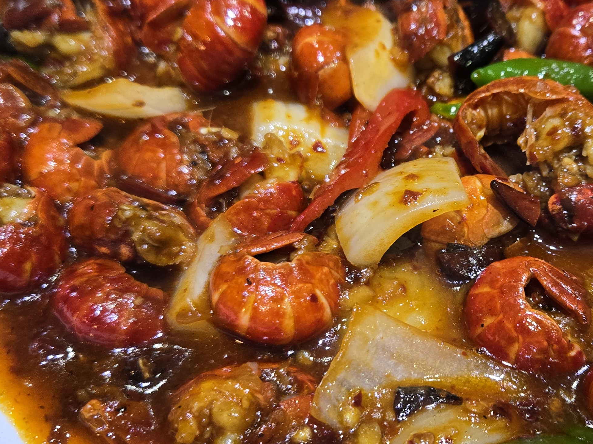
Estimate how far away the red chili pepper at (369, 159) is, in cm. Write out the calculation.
Edge pixels: (290, 229), (435, 121)
Physical size ≈ 5.9 cm
Apparent size = √((435 − 290)² + (229 − 121)²) = 181 px
Focal length ≈ 810 px
Depth = focal length × physical size ÷ apparent size = 810 × 5.9 ÷ 181 = 26.4 cm
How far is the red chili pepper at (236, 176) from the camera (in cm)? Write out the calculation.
Edge pixels: (195, 198), (264, 154)
Physical size ≈ 2.6 cm
Apparent size = √((264 − 195)² + (198 − 154)²) = 82 px
Depth = focal length × physical size ÷ apparent size = 810 × 2.6 ÷ 82 = 25.7 cm
